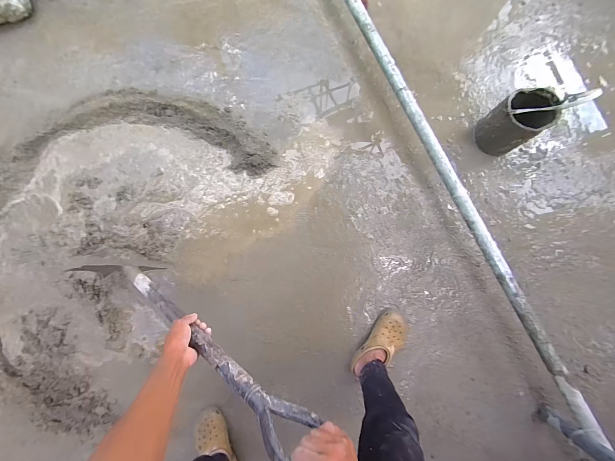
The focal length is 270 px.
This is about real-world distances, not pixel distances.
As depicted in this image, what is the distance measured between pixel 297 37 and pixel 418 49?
496 mm

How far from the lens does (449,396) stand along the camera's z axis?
974mm

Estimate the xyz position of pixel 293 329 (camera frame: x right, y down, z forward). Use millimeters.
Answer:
(-54, 367, 1010)

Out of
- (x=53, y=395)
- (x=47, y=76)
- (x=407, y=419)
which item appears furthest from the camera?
(x=47, y=76)

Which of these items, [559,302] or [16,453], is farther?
[16,453]

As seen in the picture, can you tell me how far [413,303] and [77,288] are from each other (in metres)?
1.257

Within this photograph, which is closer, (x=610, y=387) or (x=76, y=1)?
(x=610, y=387)

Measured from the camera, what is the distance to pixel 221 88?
1.119m

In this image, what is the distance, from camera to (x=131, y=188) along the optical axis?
1057mm

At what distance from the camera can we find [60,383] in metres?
0.969

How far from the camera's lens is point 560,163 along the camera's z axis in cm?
104.3

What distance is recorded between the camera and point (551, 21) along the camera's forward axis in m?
1.060

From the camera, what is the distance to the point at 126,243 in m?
1.041

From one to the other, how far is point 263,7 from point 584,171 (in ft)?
4.724

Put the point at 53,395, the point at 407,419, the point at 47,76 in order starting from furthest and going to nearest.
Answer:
the point at 47,76, the point at 53,395, the point at 407,419

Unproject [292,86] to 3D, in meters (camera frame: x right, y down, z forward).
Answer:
(-0.061, -0.590, 1.114)

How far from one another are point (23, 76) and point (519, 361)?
224.9 centimetres

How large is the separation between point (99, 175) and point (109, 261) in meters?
0.336

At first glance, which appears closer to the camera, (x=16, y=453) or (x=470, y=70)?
(x=470, y=70)

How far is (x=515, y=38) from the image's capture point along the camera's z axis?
1068 millimetres

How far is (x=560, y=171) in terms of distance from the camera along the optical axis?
1.041m

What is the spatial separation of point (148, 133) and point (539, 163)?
60.28 inches

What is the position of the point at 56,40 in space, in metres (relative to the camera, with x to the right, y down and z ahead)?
(-1.051, -0.796, 1.141)
